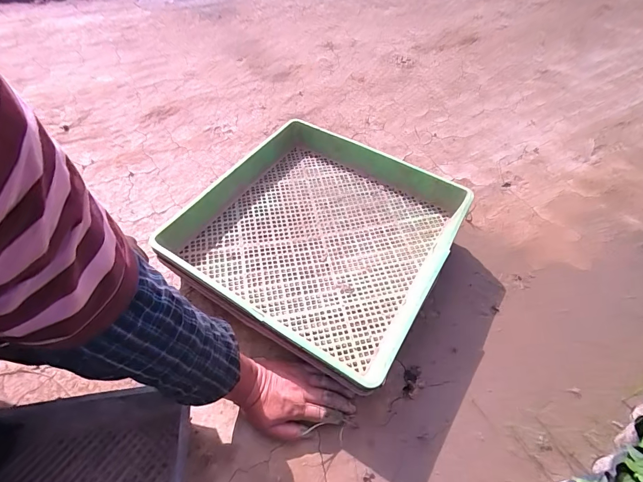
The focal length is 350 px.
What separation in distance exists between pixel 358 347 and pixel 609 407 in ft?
1.335

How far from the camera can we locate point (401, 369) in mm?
562

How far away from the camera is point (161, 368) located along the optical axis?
0.318 meters

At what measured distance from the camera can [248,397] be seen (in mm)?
478

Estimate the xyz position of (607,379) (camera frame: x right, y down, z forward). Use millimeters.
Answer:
(471, 228, 572)

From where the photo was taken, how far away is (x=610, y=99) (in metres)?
1.156

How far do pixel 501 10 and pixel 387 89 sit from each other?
964 mm

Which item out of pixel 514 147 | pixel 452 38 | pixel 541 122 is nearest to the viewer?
pixel 514 147

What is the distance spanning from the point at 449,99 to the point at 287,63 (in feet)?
1.795

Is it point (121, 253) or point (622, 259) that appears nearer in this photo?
point (121, 253)

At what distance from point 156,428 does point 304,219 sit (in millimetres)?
417

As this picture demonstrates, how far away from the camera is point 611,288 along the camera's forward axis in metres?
0.687

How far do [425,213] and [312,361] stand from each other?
372 millimetres

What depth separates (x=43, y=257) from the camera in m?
0.196

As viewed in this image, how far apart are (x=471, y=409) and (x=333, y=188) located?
1.532ft

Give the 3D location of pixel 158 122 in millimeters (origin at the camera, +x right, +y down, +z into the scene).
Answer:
(-449, -327, 957)

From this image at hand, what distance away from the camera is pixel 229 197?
0.696 metres

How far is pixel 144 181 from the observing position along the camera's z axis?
80.1 cm

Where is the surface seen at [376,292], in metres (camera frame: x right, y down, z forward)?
(0.094, 0.087, 0.590)

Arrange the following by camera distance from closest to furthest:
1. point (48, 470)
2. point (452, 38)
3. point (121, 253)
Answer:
point (121, 253) < point (48, 470) < point (452, 38)

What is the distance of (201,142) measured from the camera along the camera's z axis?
0.921 m

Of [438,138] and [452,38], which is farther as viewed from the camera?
[452,38]

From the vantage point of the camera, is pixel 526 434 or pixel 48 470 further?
pixel 526 434
